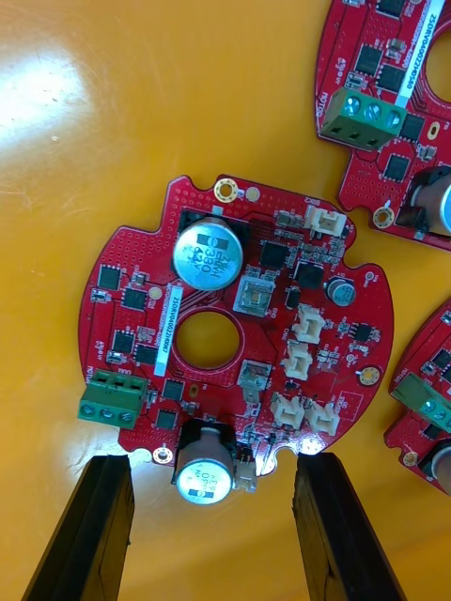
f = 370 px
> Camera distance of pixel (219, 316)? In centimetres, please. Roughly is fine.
The camera is 11 cm from pixel (219, 316).
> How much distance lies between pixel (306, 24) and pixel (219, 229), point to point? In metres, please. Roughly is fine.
0.06 m or so.
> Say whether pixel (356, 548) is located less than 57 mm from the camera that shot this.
no
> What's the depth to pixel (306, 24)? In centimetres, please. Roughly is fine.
Roughly 9 cm from the viewpoint.
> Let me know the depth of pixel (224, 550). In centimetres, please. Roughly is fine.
Looks like 15 cm.
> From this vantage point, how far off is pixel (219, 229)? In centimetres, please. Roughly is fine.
It's about 8 cm away.
